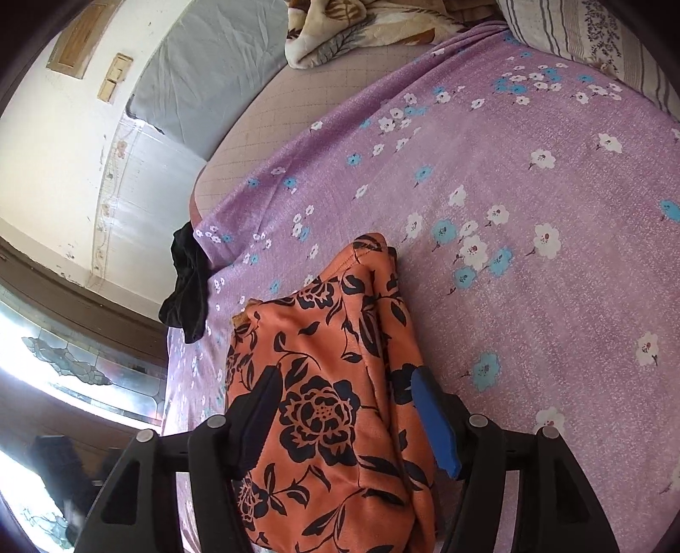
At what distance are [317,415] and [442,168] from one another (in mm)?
254

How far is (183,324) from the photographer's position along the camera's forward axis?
0.623 meters

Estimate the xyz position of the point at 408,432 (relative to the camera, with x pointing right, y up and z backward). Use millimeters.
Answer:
(36, -74, -129)

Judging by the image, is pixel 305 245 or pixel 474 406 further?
pixel 305 245

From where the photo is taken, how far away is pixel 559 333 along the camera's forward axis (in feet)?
0.377

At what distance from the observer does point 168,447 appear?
62 mm

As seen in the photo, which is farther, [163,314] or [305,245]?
[163,314]

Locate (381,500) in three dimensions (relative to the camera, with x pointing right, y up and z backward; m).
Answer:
(0.019, -0.106, -0.107)

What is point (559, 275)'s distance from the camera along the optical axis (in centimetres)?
12.4

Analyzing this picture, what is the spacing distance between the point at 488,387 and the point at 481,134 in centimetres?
24.1

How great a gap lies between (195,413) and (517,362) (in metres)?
0.589

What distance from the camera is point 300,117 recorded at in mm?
380

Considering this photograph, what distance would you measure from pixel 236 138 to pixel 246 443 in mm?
583

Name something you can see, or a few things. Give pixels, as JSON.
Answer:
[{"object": "window", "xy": [63, 366]}, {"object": "grey cushion", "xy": [208, 81]}]

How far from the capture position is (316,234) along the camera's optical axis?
361 mm

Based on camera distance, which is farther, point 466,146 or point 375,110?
point 375,110

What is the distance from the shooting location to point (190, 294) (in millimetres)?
624

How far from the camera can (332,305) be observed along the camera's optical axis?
0.700ft
